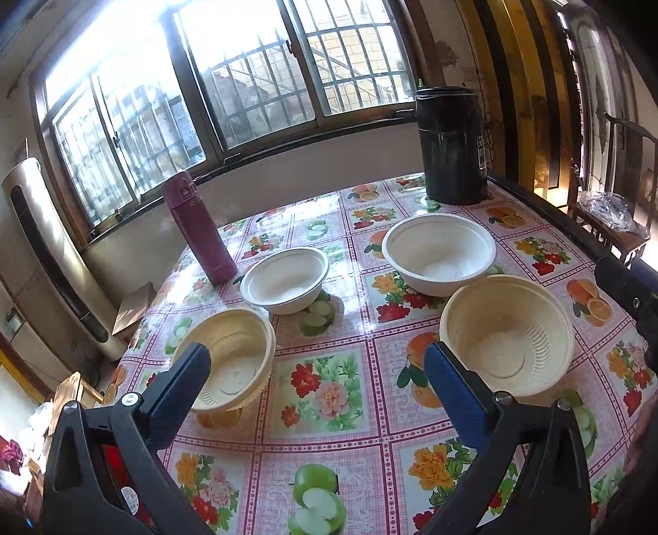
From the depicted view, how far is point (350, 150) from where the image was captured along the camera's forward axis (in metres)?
1.156

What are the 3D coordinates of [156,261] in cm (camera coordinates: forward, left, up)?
(149.0, 108.2, 5.7)

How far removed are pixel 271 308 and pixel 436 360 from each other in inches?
10.17

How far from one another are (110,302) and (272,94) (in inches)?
73.81

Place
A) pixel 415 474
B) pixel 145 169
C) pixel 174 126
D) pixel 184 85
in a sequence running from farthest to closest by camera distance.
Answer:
pixel 145 169
pixel 174 126
pixel 184 85
pixel 415 474

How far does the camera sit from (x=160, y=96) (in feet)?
3.392

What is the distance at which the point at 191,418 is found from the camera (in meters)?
0.244

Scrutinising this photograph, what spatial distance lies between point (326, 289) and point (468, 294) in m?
0.201

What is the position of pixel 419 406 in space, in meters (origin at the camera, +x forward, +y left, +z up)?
(0.197, -0.096, -0.126)

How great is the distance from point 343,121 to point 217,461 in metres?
1.425

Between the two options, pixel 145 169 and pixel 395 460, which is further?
pixel 145 169

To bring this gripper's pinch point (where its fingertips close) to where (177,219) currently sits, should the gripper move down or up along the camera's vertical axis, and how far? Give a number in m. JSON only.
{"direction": "up", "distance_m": 0.124}

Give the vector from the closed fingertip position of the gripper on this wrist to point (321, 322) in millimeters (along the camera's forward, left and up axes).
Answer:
(190, -8, -31)

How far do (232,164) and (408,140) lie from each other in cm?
91.4

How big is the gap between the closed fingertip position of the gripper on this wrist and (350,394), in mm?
137

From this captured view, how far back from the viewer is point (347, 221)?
525 millimetres

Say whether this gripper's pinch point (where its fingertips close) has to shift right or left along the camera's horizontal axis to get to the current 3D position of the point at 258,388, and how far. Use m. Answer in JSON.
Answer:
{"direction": "left", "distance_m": 0.060}

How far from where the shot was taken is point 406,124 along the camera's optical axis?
3.546 ft

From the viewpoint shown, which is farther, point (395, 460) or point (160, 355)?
point (160, 355)

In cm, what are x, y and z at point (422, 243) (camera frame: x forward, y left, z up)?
(34.8, -15.6, 3.9)

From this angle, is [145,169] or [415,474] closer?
[415,474]

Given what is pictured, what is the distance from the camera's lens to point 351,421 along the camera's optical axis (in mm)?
207

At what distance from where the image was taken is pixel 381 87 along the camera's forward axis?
3.878 feet

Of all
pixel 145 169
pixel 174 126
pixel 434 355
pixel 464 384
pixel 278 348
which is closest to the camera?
pixel 464 384

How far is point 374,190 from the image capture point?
2.012ft

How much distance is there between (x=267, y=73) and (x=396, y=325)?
4.922ft

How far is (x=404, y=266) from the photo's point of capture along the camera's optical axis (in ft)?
1.090
